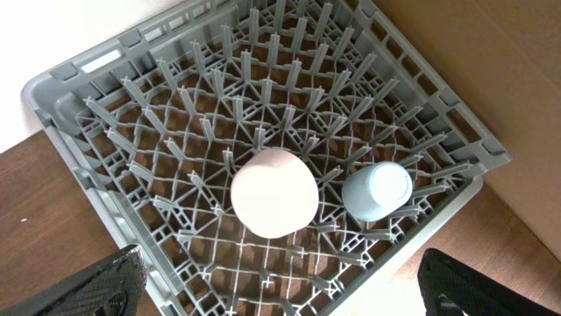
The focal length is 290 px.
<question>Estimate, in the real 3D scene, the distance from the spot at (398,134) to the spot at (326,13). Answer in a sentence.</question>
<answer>They're about 9.6 inches apart.</answer>
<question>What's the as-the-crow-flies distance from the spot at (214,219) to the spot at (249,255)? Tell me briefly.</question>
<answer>Somewhere around 2.9 inches.</answer>
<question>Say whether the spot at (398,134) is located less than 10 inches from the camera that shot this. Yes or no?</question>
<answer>no</answer>
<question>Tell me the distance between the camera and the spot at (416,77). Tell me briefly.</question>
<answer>Looks like 18.3 inches.</answer>
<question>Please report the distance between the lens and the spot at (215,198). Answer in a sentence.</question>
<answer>Its depth is about 17.0 inches.</answer>
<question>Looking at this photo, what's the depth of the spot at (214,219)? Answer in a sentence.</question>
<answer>I'd estimate 16.8 inches.</answer>
